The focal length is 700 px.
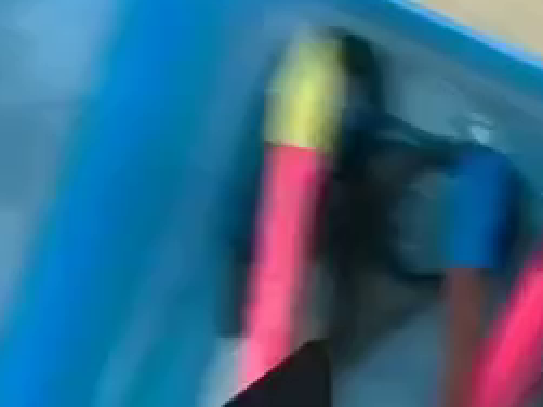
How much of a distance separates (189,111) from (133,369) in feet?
0.22

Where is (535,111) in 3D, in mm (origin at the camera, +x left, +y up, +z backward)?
(-55, 19, -140)

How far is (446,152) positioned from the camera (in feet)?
0.48

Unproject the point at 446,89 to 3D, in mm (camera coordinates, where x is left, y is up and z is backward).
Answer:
(-37, 24, -146)

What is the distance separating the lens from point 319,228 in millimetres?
154

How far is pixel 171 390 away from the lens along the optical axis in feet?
0.60

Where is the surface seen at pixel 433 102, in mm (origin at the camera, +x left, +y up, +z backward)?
(-35, 21, -147)

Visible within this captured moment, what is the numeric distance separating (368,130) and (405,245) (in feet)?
0.09

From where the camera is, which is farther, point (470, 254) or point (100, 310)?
point (100, 310)

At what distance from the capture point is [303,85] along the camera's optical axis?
147 mm

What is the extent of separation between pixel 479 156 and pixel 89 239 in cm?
8.6

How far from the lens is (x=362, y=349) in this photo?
0.16 m

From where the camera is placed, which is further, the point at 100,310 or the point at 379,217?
the point at 100,310

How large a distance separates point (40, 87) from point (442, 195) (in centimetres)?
10.9

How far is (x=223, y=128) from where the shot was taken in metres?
0.16

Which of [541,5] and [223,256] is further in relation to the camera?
[223,256]

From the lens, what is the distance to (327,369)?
0.309 ft

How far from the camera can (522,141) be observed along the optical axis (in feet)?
0.47

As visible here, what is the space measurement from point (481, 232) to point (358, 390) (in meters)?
0.05

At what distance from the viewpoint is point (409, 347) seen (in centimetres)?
15.7
